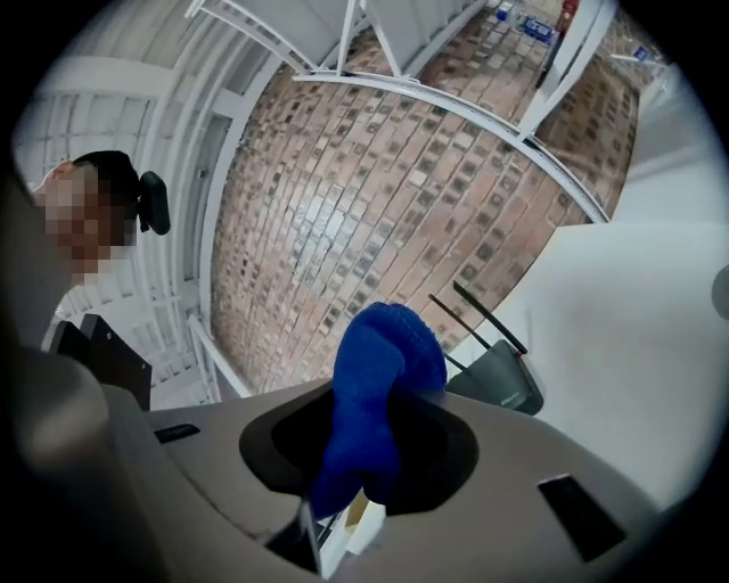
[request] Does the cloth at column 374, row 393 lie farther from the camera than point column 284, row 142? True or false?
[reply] False
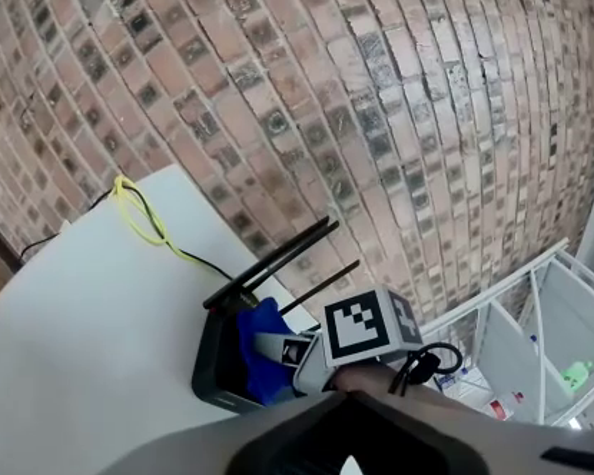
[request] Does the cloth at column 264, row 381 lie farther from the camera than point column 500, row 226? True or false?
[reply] False
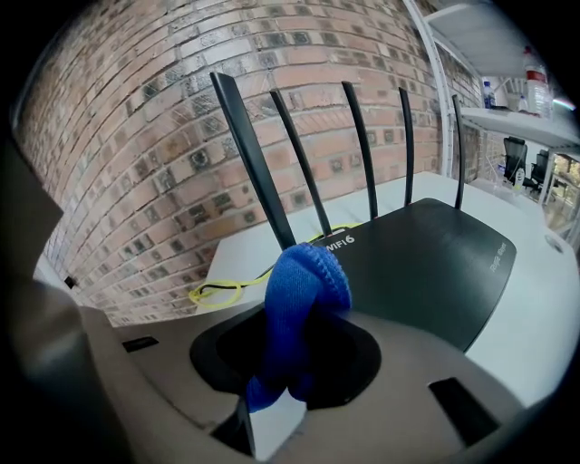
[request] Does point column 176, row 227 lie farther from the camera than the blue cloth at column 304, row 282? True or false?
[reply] True
